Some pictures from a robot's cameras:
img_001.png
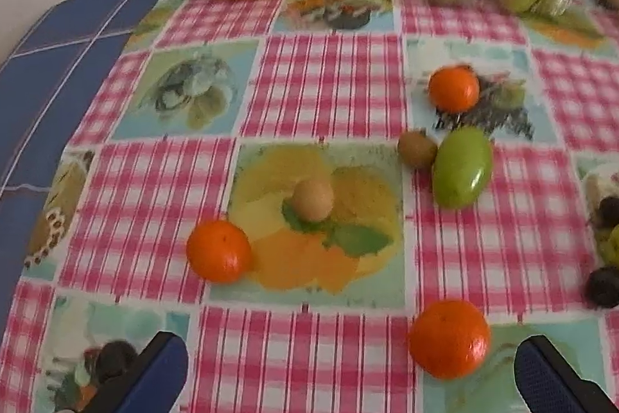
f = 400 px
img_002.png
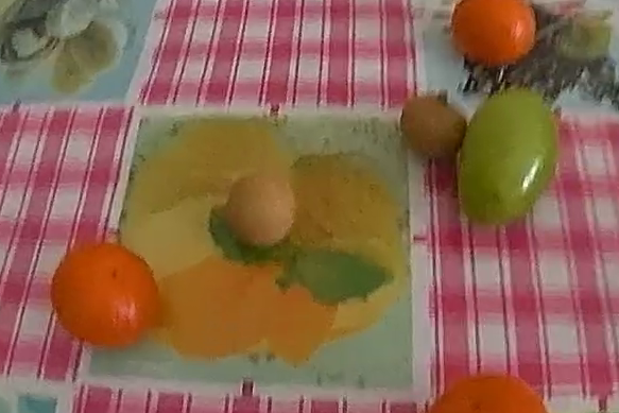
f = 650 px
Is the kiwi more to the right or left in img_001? Right.
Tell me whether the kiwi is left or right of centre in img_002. Right.
